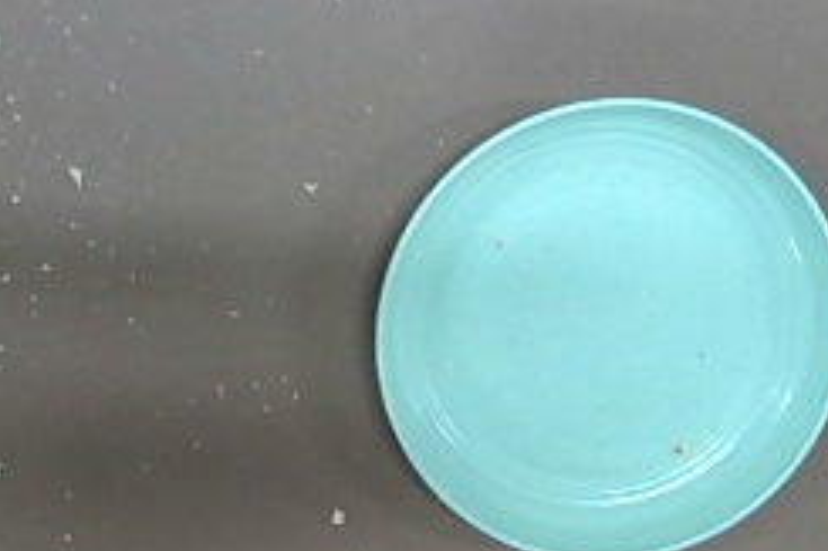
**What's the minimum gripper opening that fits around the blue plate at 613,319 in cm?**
19.9 cm

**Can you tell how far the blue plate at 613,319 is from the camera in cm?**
Looks like 56.0 cm.

